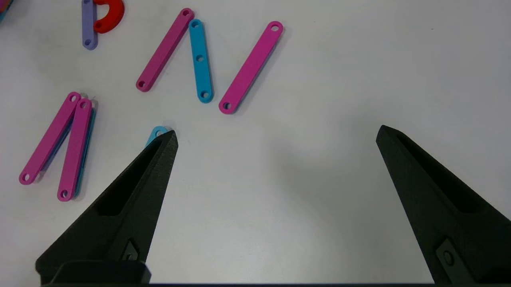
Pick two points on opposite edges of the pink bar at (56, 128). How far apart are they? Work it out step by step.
Real span ≈ 12.9 cm
Edges: (23, 184), (78, 93)
Apparent span = √((78 - 23)² + (184 - 93)²) = 106 px
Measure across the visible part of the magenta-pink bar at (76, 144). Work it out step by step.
Real span ≈ 12.8 cm
Edges: (64, 201), (86, 98)
Apparent span = √((86 - 64)² + (201 - 98)²) = 105 px
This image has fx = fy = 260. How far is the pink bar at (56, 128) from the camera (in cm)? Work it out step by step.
Distance = focal length × real span / apparent span = 260 × 12.9 / 106 = 31.6 cm
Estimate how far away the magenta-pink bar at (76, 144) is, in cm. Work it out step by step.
Distance = focal length × real span / apparent span = 260 × 12.8 / 105 = 31.7 cm
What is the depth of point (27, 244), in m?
0.309
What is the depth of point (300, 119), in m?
0.294
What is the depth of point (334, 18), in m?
0.318
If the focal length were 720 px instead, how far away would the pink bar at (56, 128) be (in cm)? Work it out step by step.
Distance = focal length × real span / apparent span = 720 × 12.9 / 106 = 87.6 cm
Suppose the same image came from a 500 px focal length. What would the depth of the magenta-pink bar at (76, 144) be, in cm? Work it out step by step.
Distance = focal length × real span / apparent span = 500 × 12.8 / 105 = 61.0 cm
